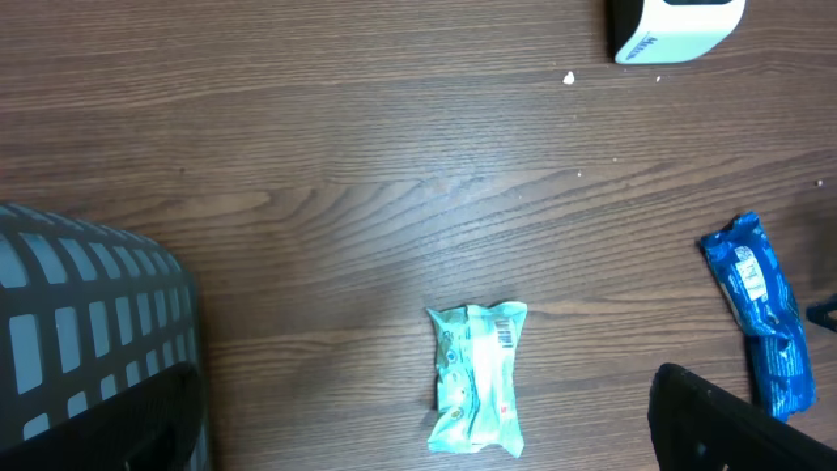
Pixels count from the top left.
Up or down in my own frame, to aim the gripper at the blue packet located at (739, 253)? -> Down
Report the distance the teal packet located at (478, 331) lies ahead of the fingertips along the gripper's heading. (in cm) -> About 21.2 cm
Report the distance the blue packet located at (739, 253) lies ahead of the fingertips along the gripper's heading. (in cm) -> About 27.0 cm
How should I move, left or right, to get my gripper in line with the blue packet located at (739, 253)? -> Right
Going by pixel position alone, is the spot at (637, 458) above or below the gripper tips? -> Below
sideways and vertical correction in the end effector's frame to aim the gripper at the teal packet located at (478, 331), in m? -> 0.048 m to the right; 0.154 m down
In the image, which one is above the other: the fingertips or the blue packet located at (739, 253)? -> The blue packet located at (739, 253)
